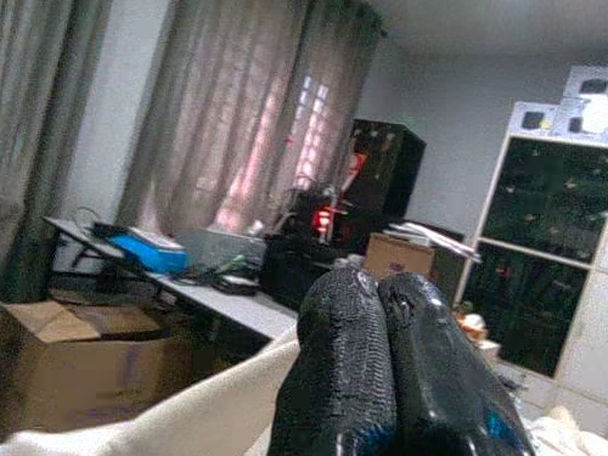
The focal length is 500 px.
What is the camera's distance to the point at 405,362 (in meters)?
0.066

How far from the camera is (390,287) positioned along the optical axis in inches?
3.24

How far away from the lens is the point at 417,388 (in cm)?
6.2

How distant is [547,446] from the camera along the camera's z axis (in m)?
0.881
